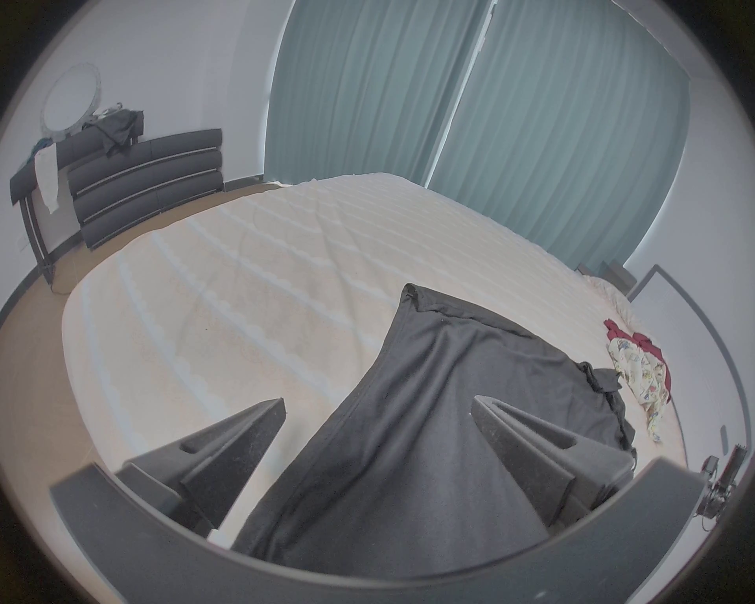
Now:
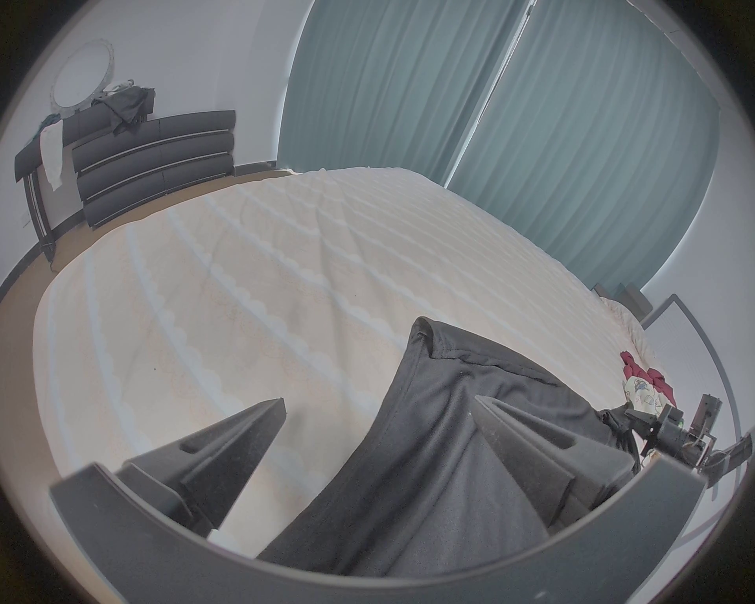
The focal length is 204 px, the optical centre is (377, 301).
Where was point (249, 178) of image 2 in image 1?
[242, 192]
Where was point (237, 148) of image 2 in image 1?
[225, 164]
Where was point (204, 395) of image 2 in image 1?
[251, 343]
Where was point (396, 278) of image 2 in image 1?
[386, 260]
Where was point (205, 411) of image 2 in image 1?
[253, 353]
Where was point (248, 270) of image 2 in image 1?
[271, 260]
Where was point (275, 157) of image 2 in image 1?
[262, 171]
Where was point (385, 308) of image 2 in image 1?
[380, 281]
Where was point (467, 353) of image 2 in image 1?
[446, 307]
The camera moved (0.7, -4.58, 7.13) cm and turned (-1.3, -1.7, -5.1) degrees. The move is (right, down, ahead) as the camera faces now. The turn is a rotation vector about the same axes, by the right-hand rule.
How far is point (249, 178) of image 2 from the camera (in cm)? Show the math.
In image 1: (242, 192)
Lens distortion: too large to triangulate
Depth by eye ≈ 141.9 cm
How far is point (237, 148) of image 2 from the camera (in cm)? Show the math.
In image 1: (225, 164)
Lens distortion: too large to triangulate
Depth by eye ≈ 121.0 cm
